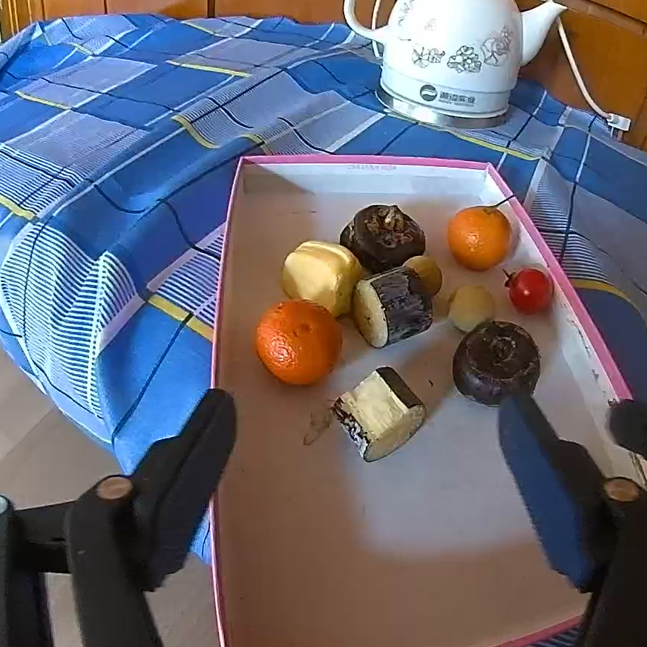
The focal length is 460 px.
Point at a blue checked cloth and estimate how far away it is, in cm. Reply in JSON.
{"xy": [70, 176], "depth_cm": 31.9}
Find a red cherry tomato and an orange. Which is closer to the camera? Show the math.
Red cherry tomato: pixel (527, 287), depth ≈ 25.2 cm
Orange: pixel (297, 337), depth ≈ 19.0 cm
Comparison: 19.0 < 25.2
Closer: orange
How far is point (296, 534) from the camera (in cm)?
15.9
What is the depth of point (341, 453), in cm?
18.8
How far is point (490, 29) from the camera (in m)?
0.386
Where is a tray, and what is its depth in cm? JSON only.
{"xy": [404, 565], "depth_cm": 15.3}
